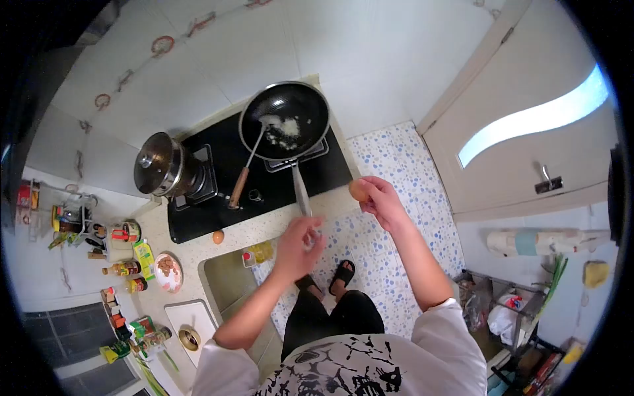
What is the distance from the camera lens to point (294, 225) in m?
0.395

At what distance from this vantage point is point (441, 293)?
0.329 metres

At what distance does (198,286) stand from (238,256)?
0.496m

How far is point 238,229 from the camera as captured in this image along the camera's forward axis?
2.323 ft

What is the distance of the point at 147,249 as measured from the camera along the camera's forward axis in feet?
2.374

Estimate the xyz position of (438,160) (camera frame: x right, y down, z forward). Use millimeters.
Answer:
(1036, -267, 1414)

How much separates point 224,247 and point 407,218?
2.068ft

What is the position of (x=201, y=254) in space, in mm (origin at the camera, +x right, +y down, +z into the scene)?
(-442, 247, 711)

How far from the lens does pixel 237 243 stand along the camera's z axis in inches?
27.63

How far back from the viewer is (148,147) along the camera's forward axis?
0.533 meters

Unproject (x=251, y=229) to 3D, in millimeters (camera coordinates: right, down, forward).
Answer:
(-213, 129, 704)

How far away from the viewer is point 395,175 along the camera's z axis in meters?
1.481

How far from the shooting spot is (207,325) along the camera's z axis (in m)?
0.631

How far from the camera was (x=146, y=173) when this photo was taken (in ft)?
1.704

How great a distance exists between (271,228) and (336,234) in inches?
32.39

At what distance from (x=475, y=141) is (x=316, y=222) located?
1.159 meters
